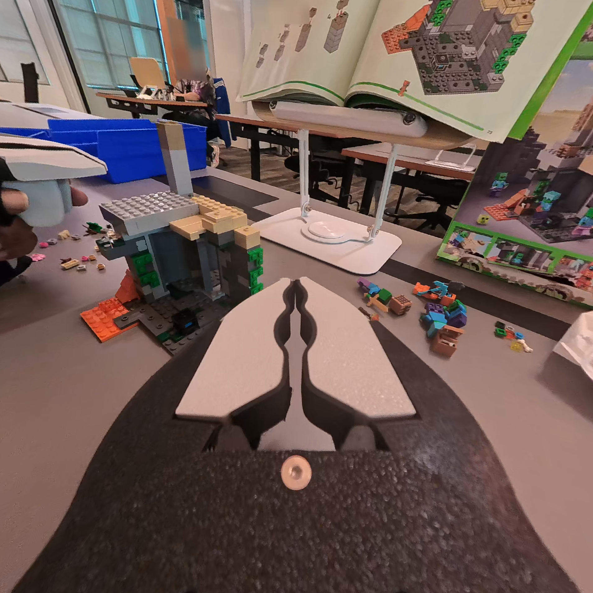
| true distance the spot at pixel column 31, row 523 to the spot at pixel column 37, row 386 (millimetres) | 92 |
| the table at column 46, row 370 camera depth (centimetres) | 19.3 |
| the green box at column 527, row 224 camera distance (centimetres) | 31.2 |
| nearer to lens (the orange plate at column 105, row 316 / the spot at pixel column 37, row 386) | spot at pixel column 37, row 386 |
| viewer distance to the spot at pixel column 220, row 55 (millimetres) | 4627 |
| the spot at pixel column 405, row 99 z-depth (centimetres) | 24.0 |
